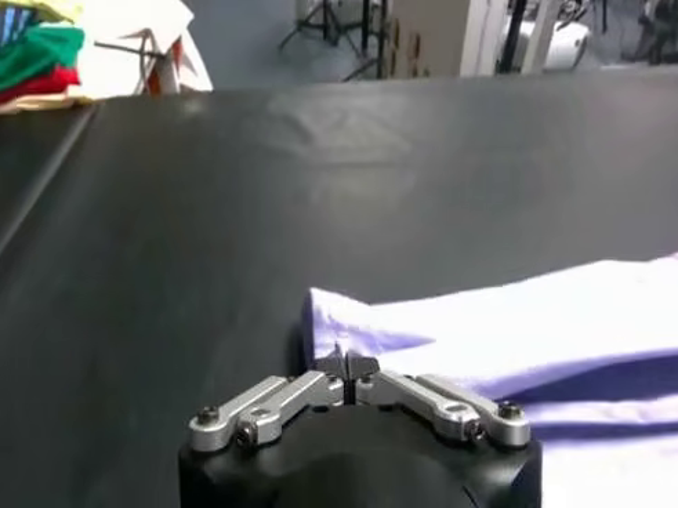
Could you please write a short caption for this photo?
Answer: A robot gripper reaches toward a piece of fabric on a dark work surface.
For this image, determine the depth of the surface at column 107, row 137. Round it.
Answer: Around 49 cm
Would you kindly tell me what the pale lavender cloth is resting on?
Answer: The pale lavender cloth is resting on a large black surface.
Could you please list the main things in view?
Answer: Gripper, pale lavender cloth, black surface, pile of colourful fabrics, tripod-like stand legs
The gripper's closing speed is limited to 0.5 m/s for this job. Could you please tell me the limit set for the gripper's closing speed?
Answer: 0.5 m/s
